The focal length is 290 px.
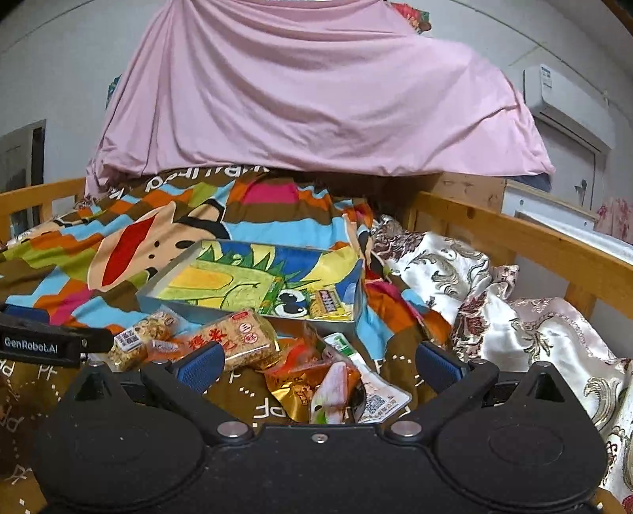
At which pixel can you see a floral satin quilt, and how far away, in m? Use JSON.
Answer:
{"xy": [494, 300], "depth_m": 0.312}

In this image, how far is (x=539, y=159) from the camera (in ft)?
2.04

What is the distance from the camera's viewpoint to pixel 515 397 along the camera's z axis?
61 mm

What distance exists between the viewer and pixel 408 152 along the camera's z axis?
74.5 centimetres

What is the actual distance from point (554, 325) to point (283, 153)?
0.77 meters

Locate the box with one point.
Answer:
[167, 301]

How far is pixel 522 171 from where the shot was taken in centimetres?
64.2

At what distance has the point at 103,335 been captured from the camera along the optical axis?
169 millimetres

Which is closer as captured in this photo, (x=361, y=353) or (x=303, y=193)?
(x=361, y=353)

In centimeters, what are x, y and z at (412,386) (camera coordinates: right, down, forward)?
(9.4, 11.7, 27.9)

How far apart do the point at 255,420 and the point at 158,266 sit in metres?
0.43

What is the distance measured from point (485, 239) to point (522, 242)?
0.10 metres

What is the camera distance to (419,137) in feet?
2.39

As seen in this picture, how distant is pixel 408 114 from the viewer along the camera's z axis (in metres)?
0.71

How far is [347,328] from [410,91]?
692 mm

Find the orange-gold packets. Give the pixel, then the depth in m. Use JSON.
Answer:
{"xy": [304, 375], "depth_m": 0.278}

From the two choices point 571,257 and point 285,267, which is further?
point 285,267

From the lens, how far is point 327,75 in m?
0.75

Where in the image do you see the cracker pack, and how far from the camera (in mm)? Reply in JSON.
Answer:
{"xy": [237, 339], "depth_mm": 332}

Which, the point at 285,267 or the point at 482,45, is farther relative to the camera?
the point at 482,45

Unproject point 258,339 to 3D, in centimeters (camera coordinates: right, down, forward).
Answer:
(-7.2, 7.7, 33.1)
